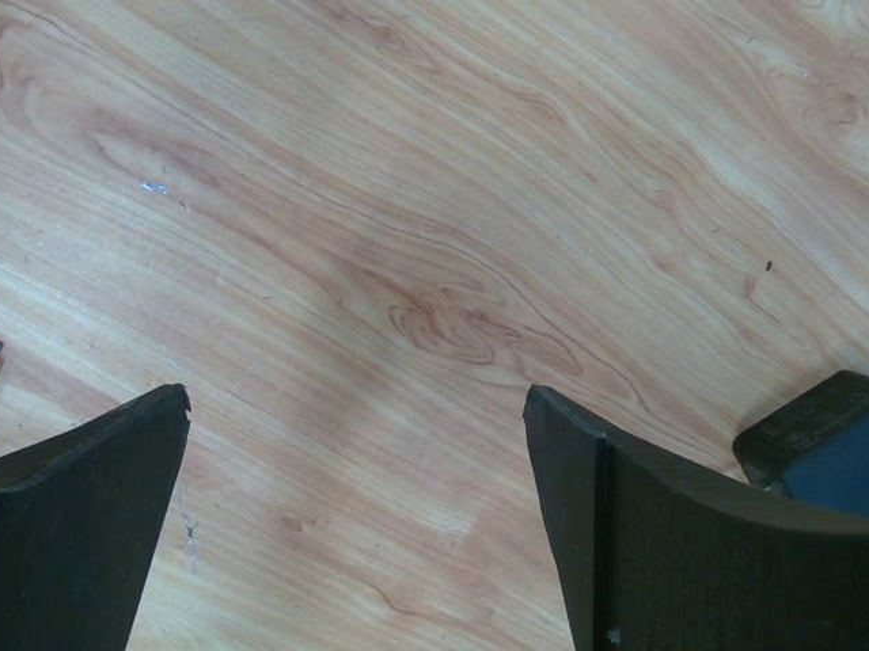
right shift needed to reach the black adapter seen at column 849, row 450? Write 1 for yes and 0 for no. 1
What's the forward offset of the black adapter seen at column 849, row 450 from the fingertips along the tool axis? 0.024 metres
